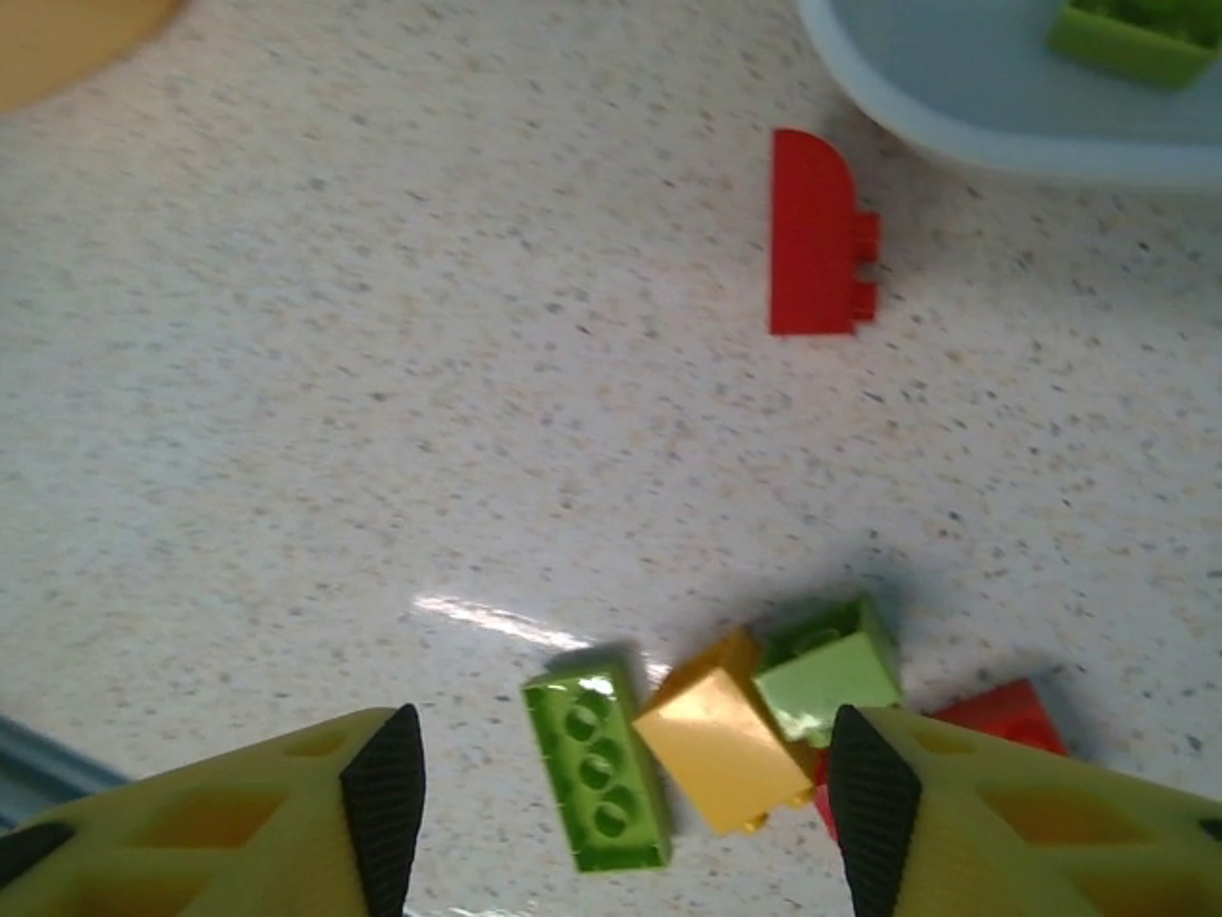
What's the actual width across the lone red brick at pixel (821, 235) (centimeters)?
2.6 cm
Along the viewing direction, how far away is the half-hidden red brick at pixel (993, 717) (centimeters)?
18.9 cm
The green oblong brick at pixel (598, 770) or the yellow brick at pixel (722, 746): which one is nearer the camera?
the yellow brick
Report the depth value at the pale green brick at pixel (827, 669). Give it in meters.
0.184 m
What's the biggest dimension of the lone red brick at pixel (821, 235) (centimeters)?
4.3 cm
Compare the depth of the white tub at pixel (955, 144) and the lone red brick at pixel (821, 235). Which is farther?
the lone red brick
